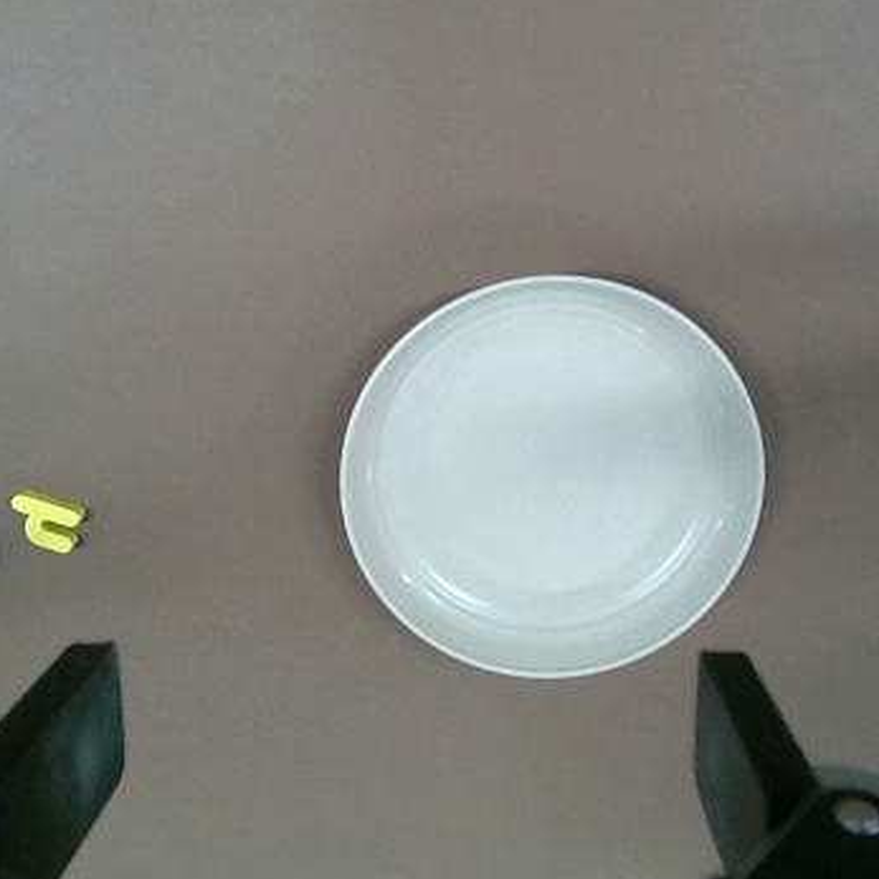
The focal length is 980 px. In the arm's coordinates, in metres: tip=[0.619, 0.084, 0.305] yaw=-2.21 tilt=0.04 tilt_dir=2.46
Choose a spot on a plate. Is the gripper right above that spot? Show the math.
Plate: at (553, 452)
Going straight down, the gripper lands at: (454, 342)
Offset right in the image ≈ 0.047 m
Offset up in the image ≈ -0.056 m
Image right, in the arm's axes = (cos(yaw), sin(yaw)) = (cos(-2.21), sin(-2.21)) = (-0.597, -0.803)
Image up, in the arm's axes = (-sin(yaw), cos(yaw)) = (0.803, -0.597)
Move = offset right × image right + offset up × image up = 0.047 × (-0.597, -0.803) + (-0.056) × (0.803, -0.597) = (-0.073, -0.004) m
Target = tip + move = (0.619, 0.084) + (-0.073, -0.004) = (0.546, 0.080) m
Distance to move = √((-0.073)² + (-0.004)²) = 0.073 m
Lined up (within 0.02 m)? 0.073 ≥ 0.02, so no
